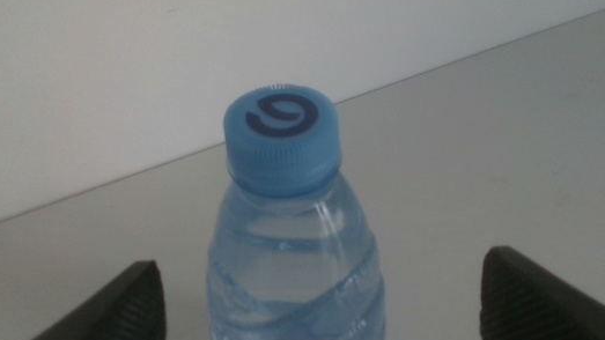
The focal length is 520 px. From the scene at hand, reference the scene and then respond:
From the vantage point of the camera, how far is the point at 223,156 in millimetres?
391

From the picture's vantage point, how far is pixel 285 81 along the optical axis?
0.396m

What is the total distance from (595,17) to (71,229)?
532 mm

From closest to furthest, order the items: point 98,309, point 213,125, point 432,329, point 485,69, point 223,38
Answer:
point 98,309 < point 432,329 < point 223,38 < point 213,125 < point 485,69

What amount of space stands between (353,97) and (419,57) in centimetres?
6.7

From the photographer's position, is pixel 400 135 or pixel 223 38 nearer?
pixel 223 38

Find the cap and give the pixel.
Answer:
[282, 135]

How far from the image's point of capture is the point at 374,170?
372 millimetres

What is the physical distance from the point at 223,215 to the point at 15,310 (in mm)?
127

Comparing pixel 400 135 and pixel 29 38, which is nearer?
pixel 29 38

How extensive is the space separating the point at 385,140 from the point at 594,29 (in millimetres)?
286

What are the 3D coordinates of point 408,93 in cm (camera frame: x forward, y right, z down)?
(44.9, 9.2, -6.6)

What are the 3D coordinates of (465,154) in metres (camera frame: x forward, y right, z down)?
(0.381, 0.119, -0.011)

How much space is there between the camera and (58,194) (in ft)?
1.185

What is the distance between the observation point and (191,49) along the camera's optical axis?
34.3 cm

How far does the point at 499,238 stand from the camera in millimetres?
319

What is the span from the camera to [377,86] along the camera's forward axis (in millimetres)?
446

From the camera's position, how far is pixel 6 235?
0.333 metres
